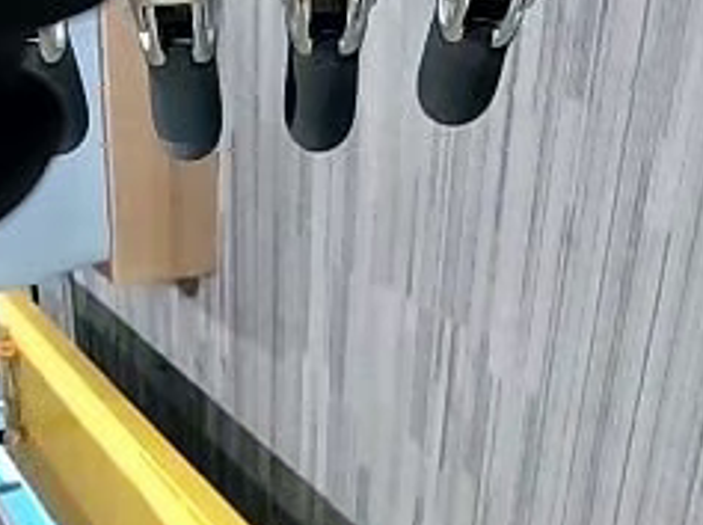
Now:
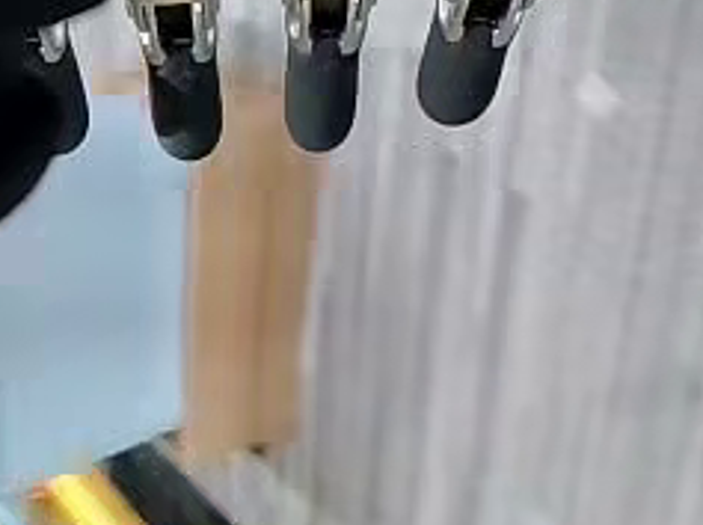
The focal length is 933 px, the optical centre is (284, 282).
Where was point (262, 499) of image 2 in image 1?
[193, 333]
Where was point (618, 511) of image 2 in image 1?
[445, 275]
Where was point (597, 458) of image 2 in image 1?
[429, 230]
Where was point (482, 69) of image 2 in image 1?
on the gripper
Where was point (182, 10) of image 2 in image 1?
on the gripper
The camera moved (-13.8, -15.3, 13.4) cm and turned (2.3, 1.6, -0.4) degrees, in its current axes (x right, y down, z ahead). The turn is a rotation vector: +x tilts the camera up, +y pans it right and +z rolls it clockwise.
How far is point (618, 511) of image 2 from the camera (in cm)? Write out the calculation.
In image 1: (445, 275)
Lens distortion: small
Without the rotation = (445, 275) rotated by (-2.3, -1.6, 0.4) degrees = (418, 313)
Parallax in x = 418 - 618 = -200 px
Pixels from centre = 418 - 284 = 134 px
Depth = (focal length × move right - pixels from centre × move ahead) / parallax = (933 × (-13.8) - 134 × 13.4) / (-200) = (-12875.4 - 1795.6) / (-200) = -14671 / (-200) = 73.4 cm
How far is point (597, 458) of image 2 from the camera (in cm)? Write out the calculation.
In image 1: (429, 230)
Lens distortion: small
Without the rotation = (429, 230) rotated by (-2.3, -1.6, 0.4) degrees = (402, 269)
Parallax in x = 402 - 597 = -195 px
Pixels from centre = 402 - 284 = 118 px
Depth = (focal length × move right - pixels from centre × move ahead) / parallax = (933 × (-13.8) - 118 × 13.4) / (-195) = (-12875.4 - 1581.2) / (-195) = -14456.6 / (-195) = 74.1 cm
